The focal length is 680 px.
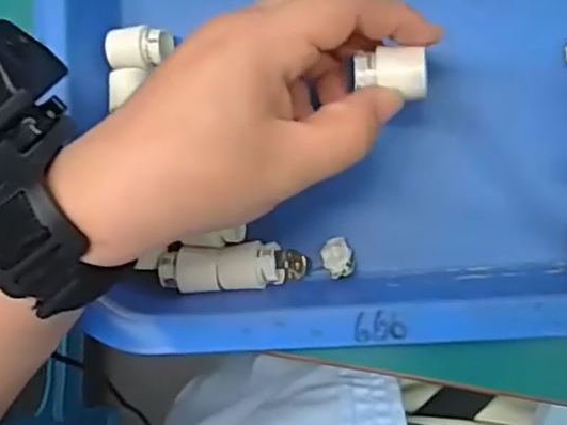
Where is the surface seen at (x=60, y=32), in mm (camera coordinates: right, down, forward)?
(-100, -81, 309)

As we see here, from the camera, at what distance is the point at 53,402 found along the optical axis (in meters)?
0.947

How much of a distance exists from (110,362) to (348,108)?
969mm

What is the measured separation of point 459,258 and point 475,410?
0.102m

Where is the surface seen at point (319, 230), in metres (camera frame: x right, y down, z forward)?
(0.017, 0.008, 0.318)

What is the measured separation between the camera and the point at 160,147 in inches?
8.48

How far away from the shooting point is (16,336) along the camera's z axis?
0.886ft

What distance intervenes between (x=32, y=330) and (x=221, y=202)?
106 millimetres

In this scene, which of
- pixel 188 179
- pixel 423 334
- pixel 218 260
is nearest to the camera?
pixel 188 179

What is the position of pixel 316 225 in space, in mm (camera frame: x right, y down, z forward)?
(16, 6, 318)

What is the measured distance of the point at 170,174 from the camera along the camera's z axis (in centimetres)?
21.7

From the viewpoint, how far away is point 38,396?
94.2 cm

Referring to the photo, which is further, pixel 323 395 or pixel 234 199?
pixel 323 395

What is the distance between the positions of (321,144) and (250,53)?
0.038 meters

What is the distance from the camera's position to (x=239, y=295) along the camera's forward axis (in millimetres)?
309

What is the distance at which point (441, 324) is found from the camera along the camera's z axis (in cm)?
26.9

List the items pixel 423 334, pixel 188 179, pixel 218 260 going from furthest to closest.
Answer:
pixel 218 260, pixel 423 334, pixel 188 179

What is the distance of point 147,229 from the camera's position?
22.4 centimetres

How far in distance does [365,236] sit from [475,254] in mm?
51

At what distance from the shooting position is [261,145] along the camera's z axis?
221 mm

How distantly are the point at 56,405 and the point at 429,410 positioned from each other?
716 millimetres

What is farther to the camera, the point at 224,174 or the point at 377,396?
the point at 377,396

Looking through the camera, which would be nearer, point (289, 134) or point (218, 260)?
point (289, 134)
